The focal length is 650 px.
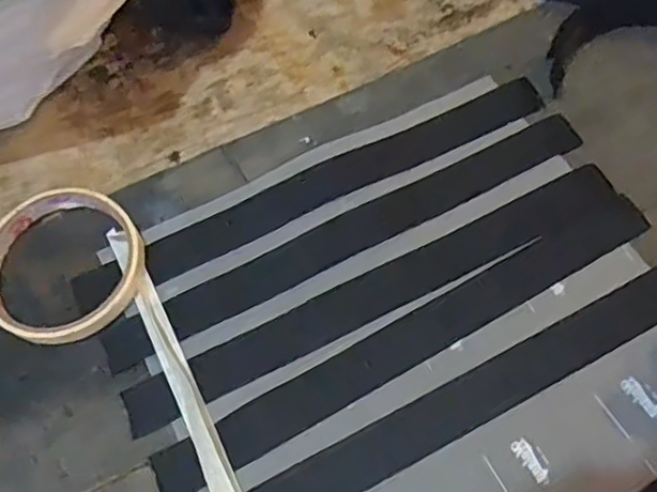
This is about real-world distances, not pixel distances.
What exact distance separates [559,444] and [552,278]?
85mm

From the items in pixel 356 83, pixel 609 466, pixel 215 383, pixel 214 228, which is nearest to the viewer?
pixel 609 466

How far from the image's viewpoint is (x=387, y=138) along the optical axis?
0.385 meters

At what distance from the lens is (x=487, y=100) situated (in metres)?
0.404

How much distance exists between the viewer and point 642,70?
400 mm

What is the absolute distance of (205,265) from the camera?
36.1 centimetres

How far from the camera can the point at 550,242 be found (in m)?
0.352

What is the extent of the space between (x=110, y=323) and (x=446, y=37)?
272 millimetres

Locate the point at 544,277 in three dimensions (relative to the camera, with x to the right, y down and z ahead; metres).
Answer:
(0.113, 0.017, 0.344)

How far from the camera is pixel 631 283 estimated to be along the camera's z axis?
0.338 meters

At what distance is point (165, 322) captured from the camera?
0.344m

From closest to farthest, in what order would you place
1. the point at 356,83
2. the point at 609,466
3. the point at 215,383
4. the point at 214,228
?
the point at 609,466 < the point at 215,383 < the point at 214,228 < the point at 356,83

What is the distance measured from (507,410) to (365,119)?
7.38 inches

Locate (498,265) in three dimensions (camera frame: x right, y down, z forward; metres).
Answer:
(0.091, 0.011, 0.349)

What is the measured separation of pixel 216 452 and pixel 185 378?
0.043m

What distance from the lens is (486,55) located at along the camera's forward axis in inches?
16.15

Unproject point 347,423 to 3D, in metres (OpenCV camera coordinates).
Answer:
(0.009, 0.087, 0.320)

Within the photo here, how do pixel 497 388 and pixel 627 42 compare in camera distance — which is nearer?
pixel 497 388

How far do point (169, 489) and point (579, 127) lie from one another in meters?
0.302

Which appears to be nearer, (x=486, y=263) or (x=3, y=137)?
(x=486, y=263)

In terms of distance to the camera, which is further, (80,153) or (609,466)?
(80,153)

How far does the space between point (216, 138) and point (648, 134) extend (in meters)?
0.258

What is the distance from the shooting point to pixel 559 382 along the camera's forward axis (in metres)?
0.320
